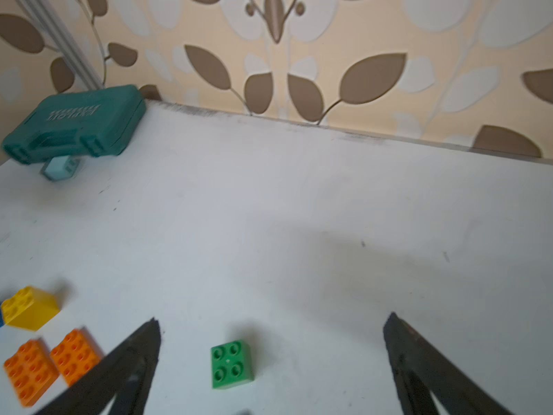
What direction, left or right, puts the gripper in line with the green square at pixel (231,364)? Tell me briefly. Left, I think.
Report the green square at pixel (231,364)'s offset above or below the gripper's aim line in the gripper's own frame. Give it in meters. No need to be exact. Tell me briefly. The gripper should go 0.15 m down.
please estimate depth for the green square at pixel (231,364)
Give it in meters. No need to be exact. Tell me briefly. 0.24 m, roughly.
